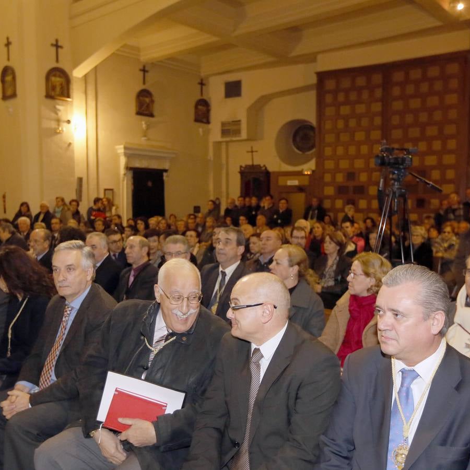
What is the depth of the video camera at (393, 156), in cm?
366.0
